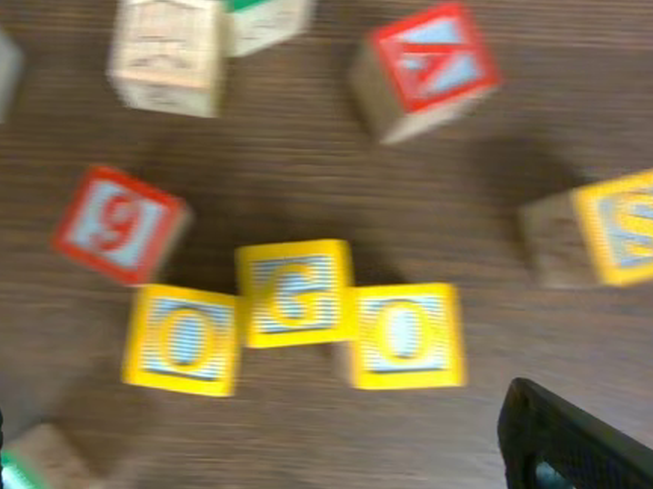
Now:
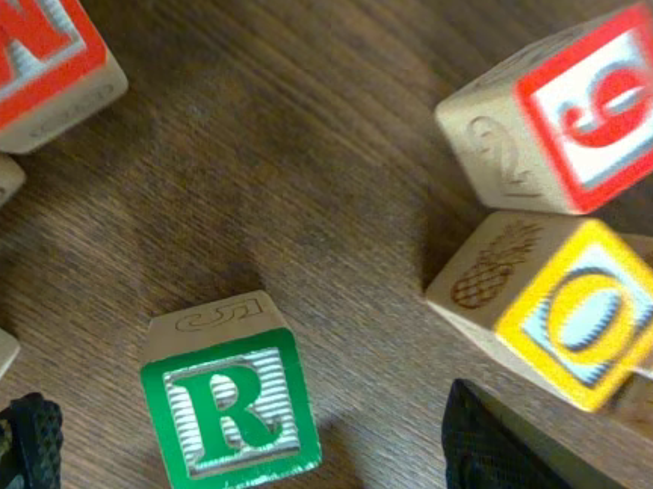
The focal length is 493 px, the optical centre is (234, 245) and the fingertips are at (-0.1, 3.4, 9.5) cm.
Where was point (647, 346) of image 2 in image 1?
[234, 335]
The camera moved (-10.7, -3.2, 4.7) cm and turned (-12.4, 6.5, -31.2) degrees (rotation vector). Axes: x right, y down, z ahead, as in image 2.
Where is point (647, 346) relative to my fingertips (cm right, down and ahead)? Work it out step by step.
In image 1: (234, 335)
Lens distortion: small
Corrected for the turn = (234, 335) rotated by (12.4, -6.5, 31.2) degrees = (163, 205)
Shift in x = 163 - 647 = -484 px
Pixels from centre = 163 - 234 = -71 px
Depth = (focal length * move right - pixels from centre * move ahead) / shift = (493 * (-10.7) - (-71) * 4.7) / (-484) = (-5275.1 - (-333.7)) / (-484) = -4941.4 / (-484) = 10.2 cm
Right of the camera ≈ 8.7 cm
Down from the camera ≈ 2.1 cm
From the fingertips = (right, down, depth) - fingertips = (8.7, 2.1, 10.2) - (-0.1, 3.4, 9.5) = (8.8, -1.3, 0.7) cm
Between the fingers? no
